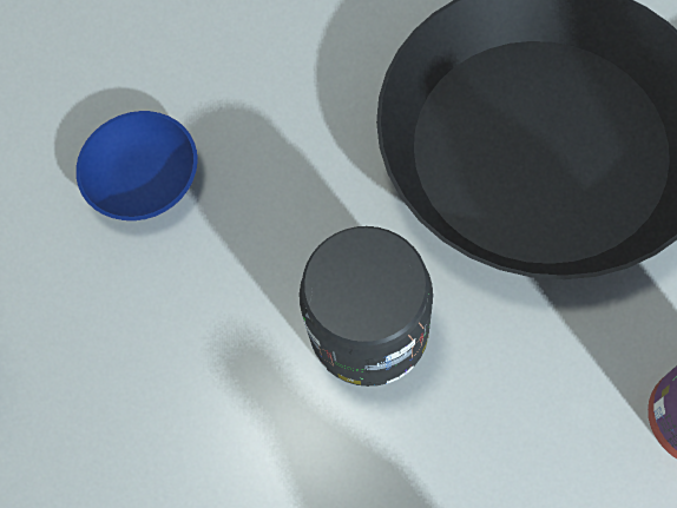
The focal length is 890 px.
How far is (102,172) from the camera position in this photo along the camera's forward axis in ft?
2.183

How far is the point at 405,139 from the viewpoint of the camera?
0.651m

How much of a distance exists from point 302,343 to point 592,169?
9.68 inches

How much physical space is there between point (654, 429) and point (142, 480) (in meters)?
0.335

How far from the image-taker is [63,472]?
1.938 ft

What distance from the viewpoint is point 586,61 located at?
2.230 ft

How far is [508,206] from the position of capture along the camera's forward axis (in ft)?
2.095

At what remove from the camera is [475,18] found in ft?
2.201

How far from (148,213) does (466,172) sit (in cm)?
23.5

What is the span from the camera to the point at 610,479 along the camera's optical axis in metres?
0.568

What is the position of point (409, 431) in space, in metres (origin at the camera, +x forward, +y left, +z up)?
(0.587, -0.047, -0.118)

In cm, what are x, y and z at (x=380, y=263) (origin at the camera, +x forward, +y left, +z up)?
(53.1, -2.5, -0.6)

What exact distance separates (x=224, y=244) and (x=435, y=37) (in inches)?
8.70

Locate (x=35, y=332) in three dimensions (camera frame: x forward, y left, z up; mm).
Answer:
(628, 215, -56)

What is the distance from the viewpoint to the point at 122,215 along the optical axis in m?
0.643

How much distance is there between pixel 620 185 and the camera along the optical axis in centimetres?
64.0

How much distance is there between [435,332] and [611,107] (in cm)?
22.0
